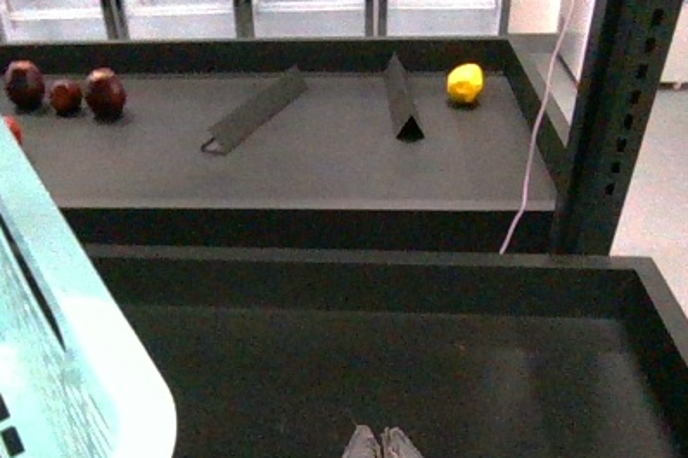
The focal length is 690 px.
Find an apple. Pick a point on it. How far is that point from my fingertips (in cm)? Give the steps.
Where the fingertips would meet: pixel (375, 453), depth ≈ 10.0 cm
Apple: pixel (104, 83), depth ≈ 124.7 cm
Ahead = object depth - fingertip depth = 124.7 - 10.0 = 114.7 cm
Right of the fingertips ≈ -40.2 cm
Down from the fingertips ≈ -41.4 cm
Distance = √(ahead² + right² + down²) = √(114.7² + (-40.2)² + (-41.4)²) = 128.4 cm
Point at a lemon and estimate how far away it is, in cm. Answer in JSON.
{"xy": [465, 78], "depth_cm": 124.1}
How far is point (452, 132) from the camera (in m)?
1.165
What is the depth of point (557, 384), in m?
0.696
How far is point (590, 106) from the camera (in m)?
0.700
